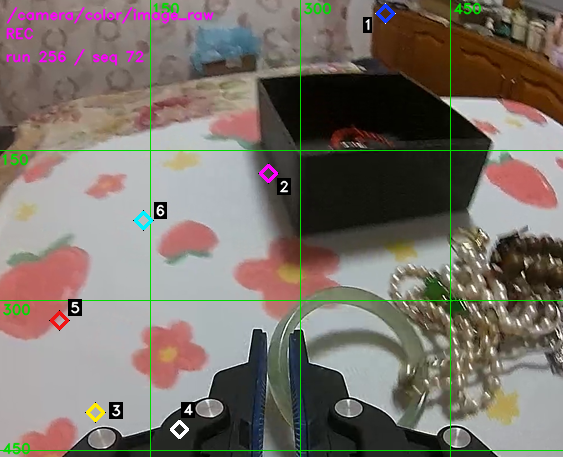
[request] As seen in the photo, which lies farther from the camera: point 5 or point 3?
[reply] Point 5.
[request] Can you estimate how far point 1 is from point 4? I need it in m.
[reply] 2.368 m.
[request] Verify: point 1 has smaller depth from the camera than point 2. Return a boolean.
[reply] False
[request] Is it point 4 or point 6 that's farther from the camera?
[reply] Point 6.
